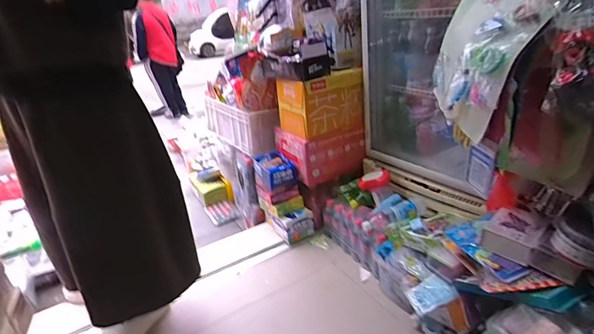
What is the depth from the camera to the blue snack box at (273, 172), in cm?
142.3
